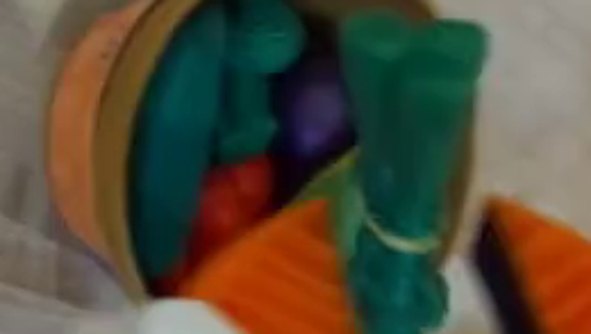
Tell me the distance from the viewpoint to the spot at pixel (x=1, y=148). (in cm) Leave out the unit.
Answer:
30.3
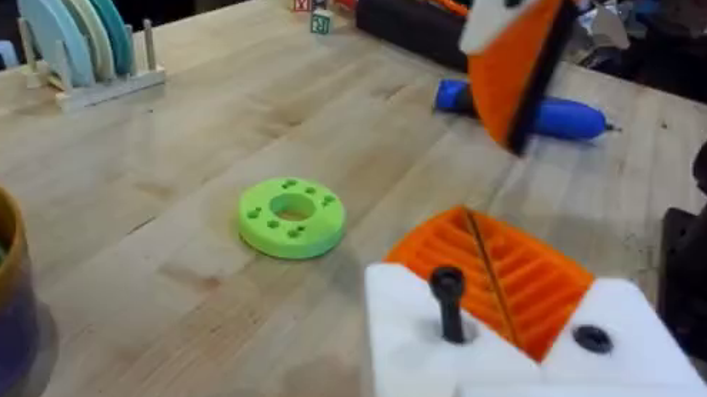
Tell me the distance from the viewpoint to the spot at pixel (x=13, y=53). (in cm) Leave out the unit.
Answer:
135.4
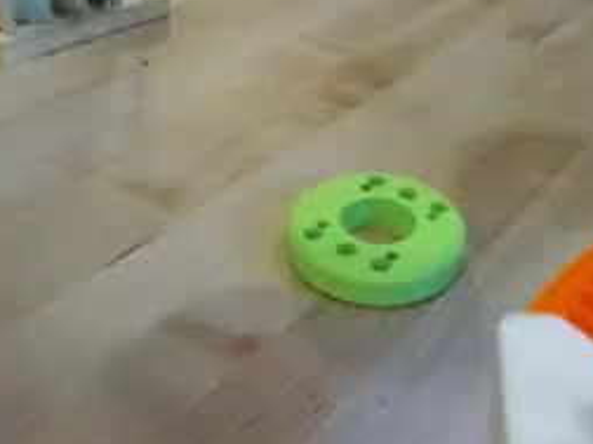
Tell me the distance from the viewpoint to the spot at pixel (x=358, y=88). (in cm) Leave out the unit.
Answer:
57.4
